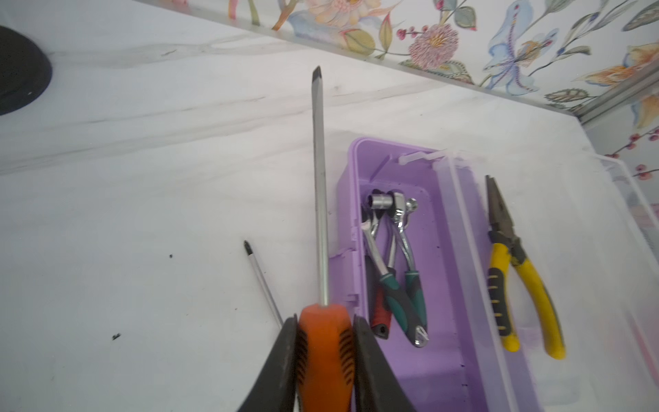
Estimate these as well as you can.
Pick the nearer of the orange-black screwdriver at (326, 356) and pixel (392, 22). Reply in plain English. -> That's the orange-black screwdriver at (326, 356).
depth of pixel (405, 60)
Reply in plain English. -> It's roughly 46.6 cm from the lens.
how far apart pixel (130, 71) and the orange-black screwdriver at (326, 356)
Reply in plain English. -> roughly 37.9 cm
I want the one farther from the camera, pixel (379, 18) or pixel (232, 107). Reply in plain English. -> Pixel (379, 18).
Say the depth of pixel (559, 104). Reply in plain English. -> I'd estimate 56.8 cm.
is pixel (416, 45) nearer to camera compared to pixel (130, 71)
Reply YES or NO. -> NO
